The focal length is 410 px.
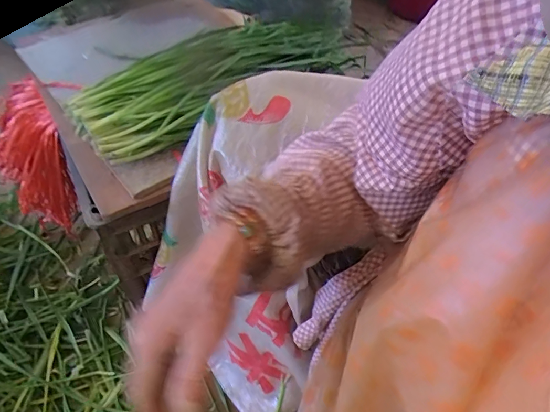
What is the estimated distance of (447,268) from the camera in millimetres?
195

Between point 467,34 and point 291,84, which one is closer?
point 467,34

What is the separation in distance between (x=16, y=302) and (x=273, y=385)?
0.512 metres

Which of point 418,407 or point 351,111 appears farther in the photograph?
point 351,111

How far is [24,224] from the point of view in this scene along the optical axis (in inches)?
38.30

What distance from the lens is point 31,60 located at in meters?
1.095

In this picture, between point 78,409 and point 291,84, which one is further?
point 78,409

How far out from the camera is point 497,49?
19.3cm

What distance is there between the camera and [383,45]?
127.2 centimetres

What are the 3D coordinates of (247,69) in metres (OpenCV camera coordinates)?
(-0.043, -0.215, 0.642)

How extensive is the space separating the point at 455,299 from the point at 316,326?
0.979ft

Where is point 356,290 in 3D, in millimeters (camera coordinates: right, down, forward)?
(86, 89, 432)

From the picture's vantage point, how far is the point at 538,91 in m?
0.174

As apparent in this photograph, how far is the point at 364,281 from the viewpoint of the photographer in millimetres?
426

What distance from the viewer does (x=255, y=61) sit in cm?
65.2

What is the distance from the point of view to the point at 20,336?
705 millimetres

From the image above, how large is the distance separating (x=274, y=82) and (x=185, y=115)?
0.153m

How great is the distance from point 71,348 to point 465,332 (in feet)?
2.320

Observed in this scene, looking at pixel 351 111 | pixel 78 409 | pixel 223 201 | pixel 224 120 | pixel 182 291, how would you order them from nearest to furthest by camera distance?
pixel 182 291 < pixel 223 201 < pixel 351 111 < pixel 224 120 < pixel 78 409

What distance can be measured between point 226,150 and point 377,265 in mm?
203

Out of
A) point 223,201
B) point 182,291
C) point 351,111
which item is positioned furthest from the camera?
point 351,111

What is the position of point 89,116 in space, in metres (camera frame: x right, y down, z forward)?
(-0.263, -0.128, 0.578)

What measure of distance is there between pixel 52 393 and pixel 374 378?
619mm
